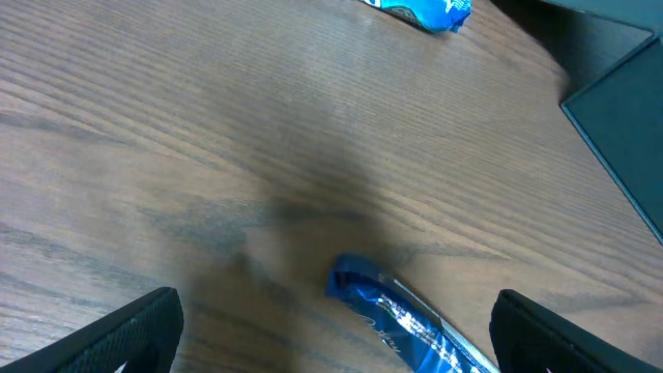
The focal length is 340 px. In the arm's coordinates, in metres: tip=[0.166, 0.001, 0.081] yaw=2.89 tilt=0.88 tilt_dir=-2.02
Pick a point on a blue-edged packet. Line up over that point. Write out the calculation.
Blue-edged packet: at (415, 332)
Going straight down, the gripper lands at: (288, 316)
Gap right in the image ≈ 0.063 m
Gap up in the image ≈ -0.007 m
Image right, in the arm's axes = (cos(yaw), sin(yaw)) = (cos(2.89), sin(2.89)) = (-0.969, 0.249)
Image up, in the arm's axes = (-sin(yaw), cos(yaw)) = (-0.249, -0.969)
Move = gap right × image right + gap up × image up = 0.063 × (-0.969, 0.249) + (-0.007) × (-0.249, -0.969) = (-0.059, 0.022) m
New position = tip + move = (0.166, 0.001) + (-0.059, 0.022) = (0.107, 0.023) m
Length of the move = √((-0.059)² + 0.022²) = 0.063 m
Already lined up (within 0.02 m)? 0.063 ≥ 0.02, so no
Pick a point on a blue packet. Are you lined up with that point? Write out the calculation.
Blue packet: at (438, 16)
Going straight down, the gripper lands at: (288, 316)
Gap right in the image ≈ 0.104 m
Gap up in the image ≈ 0.230 m
Image right, in the arm's axes = (cos(yaw), sin(yaw)) = (cos(2.89), sin(2.89)) = (-0.969, 0.249)
Image up, in the arm's axes = (-sin(yaw), cos(yaw)) = (-0.249, -0.969)
Move = gap right × image right + gap up × image up = 0.104 × (-0.969, 0.249) + 0.230 × (-0.249, -0.969) = (-0.158, -0.197) m
New position = tip + move = (0.166, 0.001) + (-0.158, -0.197) = (0.008, -0.196) m
Length of the move = √((-0.158)² + (-0.197)²) = 0.253 m
Lined up (within 0.02 m)? 0.253 ≥ 0.02, so no
